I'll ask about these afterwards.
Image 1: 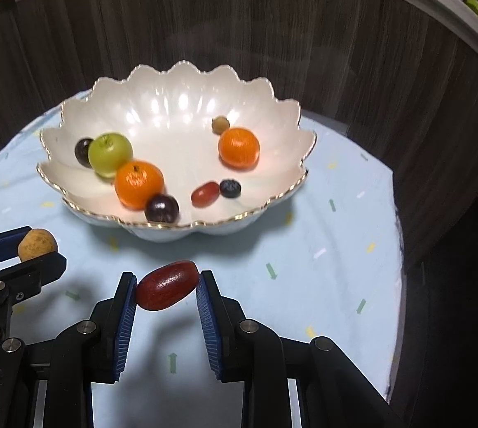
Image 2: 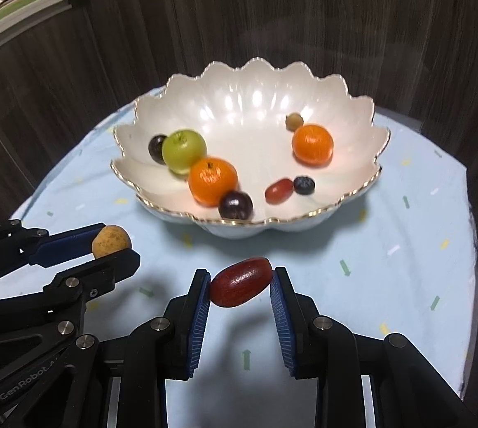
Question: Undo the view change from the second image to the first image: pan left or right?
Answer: left

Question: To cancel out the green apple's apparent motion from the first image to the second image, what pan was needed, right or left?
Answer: right

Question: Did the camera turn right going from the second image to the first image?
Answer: yes

